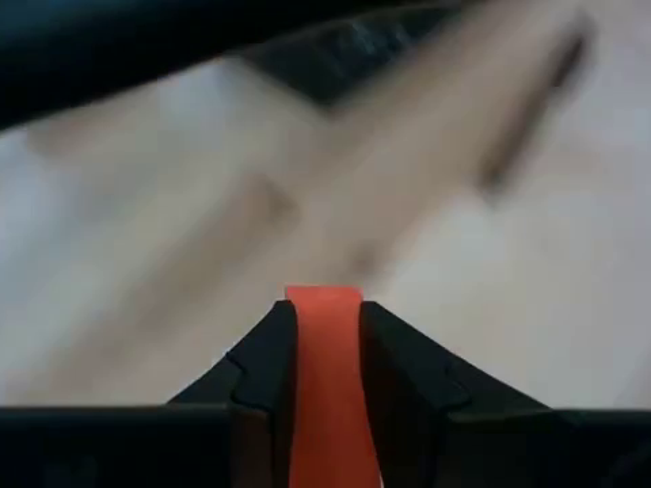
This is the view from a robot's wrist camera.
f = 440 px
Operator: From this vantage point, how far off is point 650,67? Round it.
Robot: 9 inches
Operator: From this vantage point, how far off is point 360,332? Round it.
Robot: 4 inches
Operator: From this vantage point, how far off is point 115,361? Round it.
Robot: 6 inches
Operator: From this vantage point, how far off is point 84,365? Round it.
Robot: 6 inches
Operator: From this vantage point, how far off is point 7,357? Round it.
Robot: 7 inches
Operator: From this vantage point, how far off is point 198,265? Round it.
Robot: 7 inches
